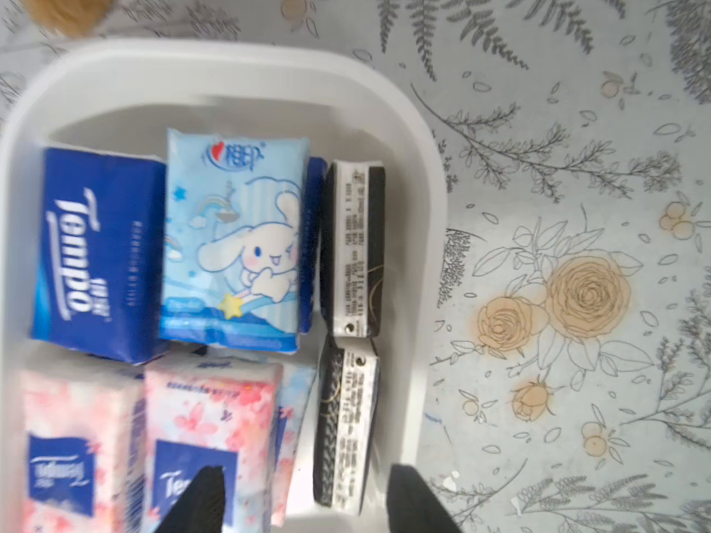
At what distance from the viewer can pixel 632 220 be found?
0.20 metres

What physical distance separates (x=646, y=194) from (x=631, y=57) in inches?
2.35

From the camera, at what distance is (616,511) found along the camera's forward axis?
0.20m

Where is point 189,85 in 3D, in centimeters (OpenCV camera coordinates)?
(-6.0, -6.0, 12.6)

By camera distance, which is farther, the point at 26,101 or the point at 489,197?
the point at 489,197

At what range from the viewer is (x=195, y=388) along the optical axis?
129mm

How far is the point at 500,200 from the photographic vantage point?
0.635ft

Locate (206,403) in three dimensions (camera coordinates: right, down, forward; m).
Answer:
(-0.056, 0.047, 0.129)

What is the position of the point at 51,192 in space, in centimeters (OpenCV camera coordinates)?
(-11.4, -2.6, 12.3)

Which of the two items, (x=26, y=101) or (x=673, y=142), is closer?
(x=26, y=101)

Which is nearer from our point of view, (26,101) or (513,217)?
(26,101)

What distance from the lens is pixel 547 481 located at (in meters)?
0.20

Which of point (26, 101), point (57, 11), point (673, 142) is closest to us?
point (26, 101)

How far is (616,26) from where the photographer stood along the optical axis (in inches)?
7.55

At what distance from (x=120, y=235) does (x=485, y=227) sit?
0.17 metres

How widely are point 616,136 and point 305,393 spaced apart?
7.27 inches

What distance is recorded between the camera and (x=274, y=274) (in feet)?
0.42

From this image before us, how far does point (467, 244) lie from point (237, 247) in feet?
0.39

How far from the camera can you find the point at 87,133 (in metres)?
0.13

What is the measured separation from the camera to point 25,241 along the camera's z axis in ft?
0.41

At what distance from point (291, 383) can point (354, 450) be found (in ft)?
0.13

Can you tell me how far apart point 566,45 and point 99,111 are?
20.7cm

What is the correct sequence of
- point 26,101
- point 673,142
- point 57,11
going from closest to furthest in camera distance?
1. point 26,101
2. point 57,11
3. point 673,142
